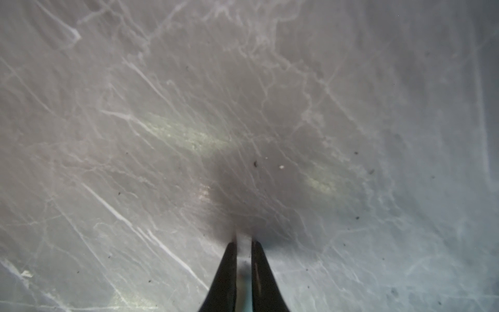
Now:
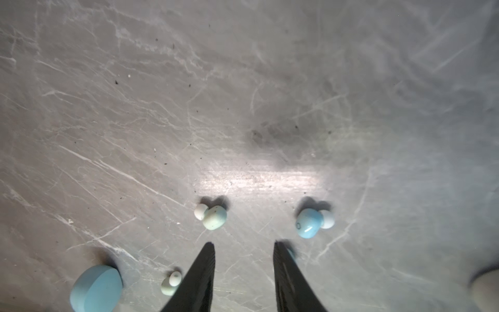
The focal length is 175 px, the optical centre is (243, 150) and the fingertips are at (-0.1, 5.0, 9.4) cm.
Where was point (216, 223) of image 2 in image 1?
out of view
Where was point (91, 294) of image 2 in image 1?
out of view
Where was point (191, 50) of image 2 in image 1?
[391, 187]
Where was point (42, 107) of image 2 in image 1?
[90, 126]
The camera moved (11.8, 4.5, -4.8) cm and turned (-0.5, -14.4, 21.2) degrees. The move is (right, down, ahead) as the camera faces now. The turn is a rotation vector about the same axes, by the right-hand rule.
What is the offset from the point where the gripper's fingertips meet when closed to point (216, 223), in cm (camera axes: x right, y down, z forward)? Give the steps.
Same point in image 1: out of view, so can't triangulate
Depth by eye ~ 14.8 cm
Right of the camera ~ -2.3 cm
Down from the camera ~ 5.7 cm
Offset = (right, down, depth) - fingertips = (-2.3, 5.7, 14.8) - (-0.1, 5.0, 9.4) = (-2.2, 0.7, 5.4) cm
Between the fingers? no
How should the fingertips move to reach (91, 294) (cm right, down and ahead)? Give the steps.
Same point in image 1: out of view, so can't triangulate
Depth by eye ~ 18.3 cm
Right of the camera ~ -15.9 cm
Down from the camera ~ 14.1 cm
Offset = (right, down, depth) - fingertips = (-15.9, 14.1, 18.3) - (-0.1, 5.0, 9.4) = (-15.8, 9.1, 8.9) cm
Between the fingers? no
